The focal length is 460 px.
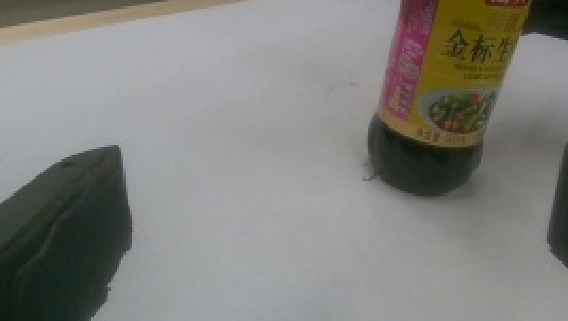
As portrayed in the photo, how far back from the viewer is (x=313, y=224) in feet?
0.77

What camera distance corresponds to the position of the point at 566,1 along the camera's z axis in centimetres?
28.3

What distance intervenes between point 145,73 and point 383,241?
0.23 metres

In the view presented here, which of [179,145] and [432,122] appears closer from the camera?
[432,122]

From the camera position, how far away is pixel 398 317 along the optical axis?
0.19 m

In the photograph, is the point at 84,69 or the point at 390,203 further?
the point at 84,69

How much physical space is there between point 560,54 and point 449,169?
361 mm

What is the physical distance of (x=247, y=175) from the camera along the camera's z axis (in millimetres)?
262

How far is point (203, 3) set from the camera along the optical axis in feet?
1.97

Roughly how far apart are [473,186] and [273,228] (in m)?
0.13

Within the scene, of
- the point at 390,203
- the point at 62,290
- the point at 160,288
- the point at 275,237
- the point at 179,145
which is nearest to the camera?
the point at 62,290

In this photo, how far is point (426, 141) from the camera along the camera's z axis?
0.24 m

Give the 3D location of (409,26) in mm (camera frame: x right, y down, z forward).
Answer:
(63, -67, 226)

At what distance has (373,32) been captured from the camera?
0.50 meters

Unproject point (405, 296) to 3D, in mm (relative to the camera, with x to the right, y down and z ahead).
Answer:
(53, 59, 202)

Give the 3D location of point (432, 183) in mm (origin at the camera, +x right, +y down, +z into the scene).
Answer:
(82, 13, 253)

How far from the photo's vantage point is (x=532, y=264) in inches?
8.87

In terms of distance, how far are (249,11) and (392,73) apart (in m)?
0.31

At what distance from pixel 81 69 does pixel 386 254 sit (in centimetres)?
26.5

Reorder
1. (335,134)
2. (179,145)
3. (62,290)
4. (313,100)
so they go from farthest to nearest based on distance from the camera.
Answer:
1. (313,100)
2. (335,134)
3. (179,145)
4. (62,290)

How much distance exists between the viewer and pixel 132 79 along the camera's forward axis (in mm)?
343

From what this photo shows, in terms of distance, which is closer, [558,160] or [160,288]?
[160,288]
